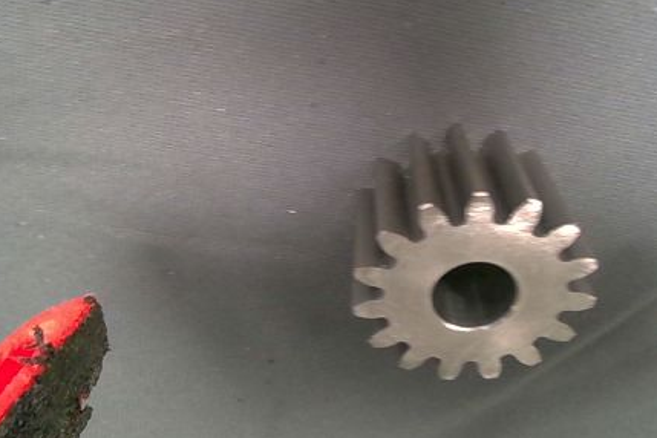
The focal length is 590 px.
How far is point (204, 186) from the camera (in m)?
0.12
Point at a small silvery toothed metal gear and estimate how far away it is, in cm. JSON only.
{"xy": [469, 254], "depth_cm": 9.4}
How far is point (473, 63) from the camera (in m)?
0.10
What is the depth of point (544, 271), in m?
0.10
